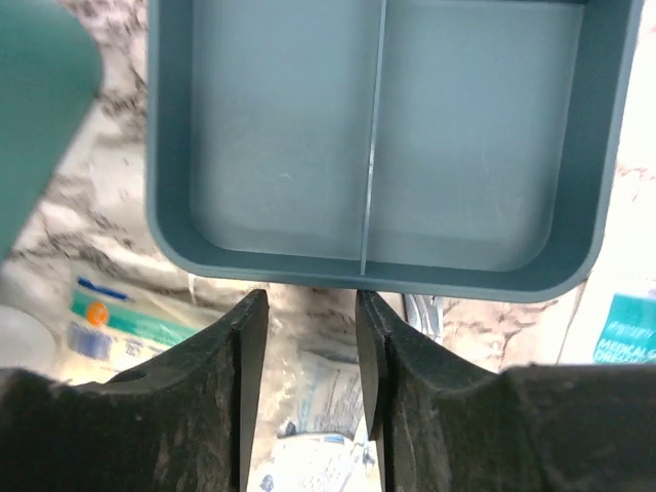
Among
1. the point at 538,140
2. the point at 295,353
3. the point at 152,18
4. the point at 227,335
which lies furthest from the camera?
the point at 295,353

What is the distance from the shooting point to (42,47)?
13.2 cm

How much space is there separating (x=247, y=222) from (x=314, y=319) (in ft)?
0.169

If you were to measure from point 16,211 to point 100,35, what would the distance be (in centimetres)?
8.2

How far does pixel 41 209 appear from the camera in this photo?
0.593 feet

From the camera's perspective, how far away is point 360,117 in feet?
0.522

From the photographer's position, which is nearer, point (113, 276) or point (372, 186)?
point (372, 186)

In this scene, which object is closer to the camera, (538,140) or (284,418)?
(538,140)

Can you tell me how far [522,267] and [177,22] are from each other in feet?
0.536

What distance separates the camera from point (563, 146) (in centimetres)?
15.5

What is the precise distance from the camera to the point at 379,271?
159 millimetres

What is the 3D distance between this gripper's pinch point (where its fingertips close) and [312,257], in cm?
2.4

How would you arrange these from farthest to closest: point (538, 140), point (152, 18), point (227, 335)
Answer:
point (538, 140)
point (152, 18)
point (227, 335)

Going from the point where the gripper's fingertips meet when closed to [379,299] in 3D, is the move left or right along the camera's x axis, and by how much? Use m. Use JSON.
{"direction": "right", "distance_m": 0.023}

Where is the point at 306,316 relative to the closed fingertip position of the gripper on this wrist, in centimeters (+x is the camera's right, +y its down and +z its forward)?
(-0.3, 1.2, 3.1)

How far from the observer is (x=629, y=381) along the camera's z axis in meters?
0.034

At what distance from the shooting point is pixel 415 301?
17.5cm

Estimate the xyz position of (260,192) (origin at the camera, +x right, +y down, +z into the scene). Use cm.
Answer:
(-2.9, -2.3, 16.7)

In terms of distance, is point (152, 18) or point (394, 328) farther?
point (152, 18)

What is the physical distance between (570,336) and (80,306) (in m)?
0.209

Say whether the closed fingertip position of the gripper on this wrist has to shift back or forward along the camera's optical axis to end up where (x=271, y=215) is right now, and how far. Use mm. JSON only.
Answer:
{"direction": "forward", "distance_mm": 19}

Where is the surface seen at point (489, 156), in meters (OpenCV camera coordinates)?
(0.063, -0.036, 0.159)

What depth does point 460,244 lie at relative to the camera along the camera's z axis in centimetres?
16.7

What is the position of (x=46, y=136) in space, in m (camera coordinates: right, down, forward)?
(-0.113, -0.044, 0.159)

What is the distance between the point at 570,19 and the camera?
0.148 m

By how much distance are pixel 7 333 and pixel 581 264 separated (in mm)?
253

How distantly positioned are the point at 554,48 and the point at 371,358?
135mm
